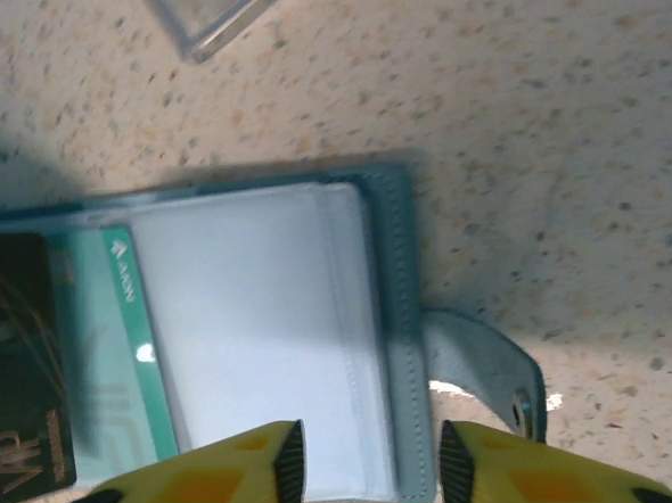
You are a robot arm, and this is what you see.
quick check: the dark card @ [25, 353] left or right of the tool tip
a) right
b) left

b

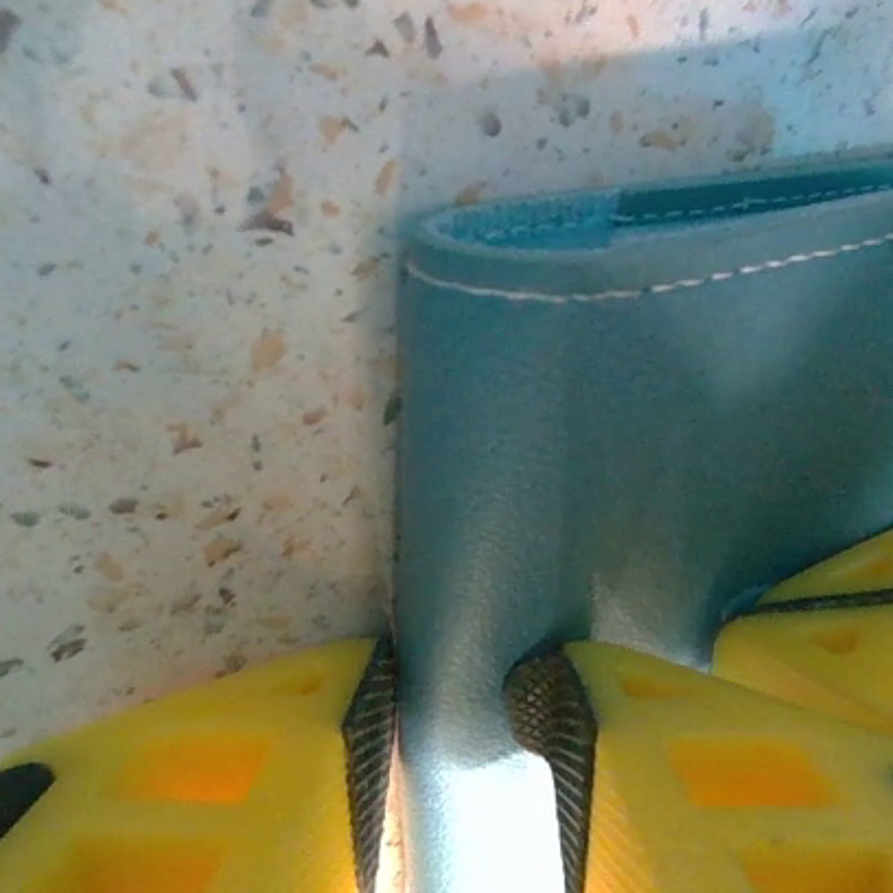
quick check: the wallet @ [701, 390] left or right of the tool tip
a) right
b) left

a

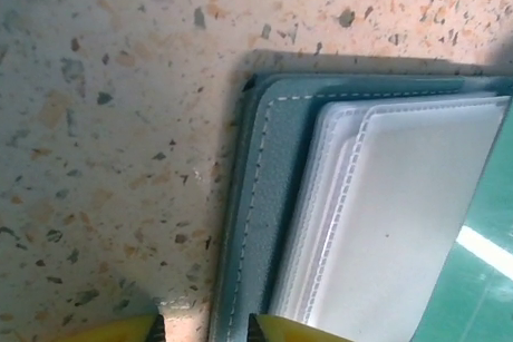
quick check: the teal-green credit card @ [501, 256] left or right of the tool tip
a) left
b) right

b

